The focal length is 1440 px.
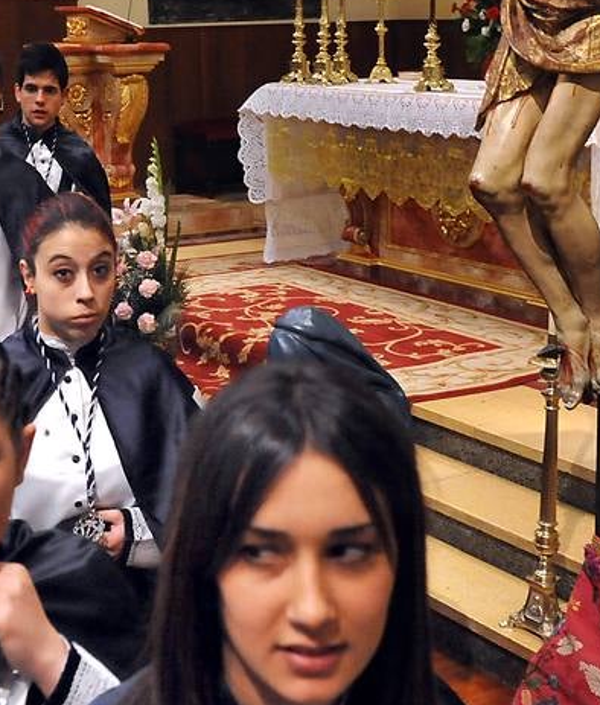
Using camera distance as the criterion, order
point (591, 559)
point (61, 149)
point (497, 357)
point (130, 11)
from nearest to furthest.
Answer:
point (591, 559), point (61, 149), point (497, 357), point (130, 11)

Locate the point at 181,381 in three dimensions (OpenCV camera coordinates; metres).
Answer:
(-0.23, 0.05, 2.81)

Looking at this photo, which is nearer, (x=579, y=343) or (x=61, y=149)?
(x=579, y=343)

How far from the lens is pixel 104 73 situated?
758 cm

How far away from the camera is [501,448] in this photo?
16.0ft

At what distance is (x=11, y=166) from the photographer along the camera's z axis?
4012mm

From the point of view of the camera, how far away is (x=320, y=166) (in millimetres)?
7699

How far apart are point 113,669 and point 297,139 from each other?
20.2ft

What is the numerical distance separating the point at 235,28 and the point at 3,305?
7543 mm

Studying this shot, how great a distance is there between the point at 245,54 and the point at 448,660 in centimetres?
777

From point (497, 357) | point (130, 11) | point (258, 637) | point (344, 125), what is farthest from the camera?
point (130, 11)

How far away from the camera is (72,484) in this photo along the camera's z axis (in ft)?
8.60

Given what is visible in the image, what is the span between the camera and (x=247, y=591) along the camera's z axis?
1.13 m

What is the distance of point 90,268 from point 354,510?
1604 mm

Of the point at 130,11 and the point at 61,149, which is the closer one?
the point at 61,149

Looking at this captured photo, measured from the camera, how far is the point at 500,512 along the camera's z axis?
180 inches

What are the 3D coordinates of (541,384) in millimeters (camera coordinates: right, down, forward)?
(631, 84, 3748)

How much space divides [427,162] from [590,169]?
1159 millimetres

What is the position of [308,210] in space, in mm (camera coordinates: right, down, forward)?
(47, -807, 8175)

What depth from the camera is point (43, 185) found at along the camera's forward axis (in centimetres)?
403

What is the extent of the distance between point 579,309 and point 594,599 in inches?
29.9

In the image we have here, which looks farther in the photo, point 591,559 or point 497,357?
point 497,357

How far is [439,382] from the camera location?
18.3 feet
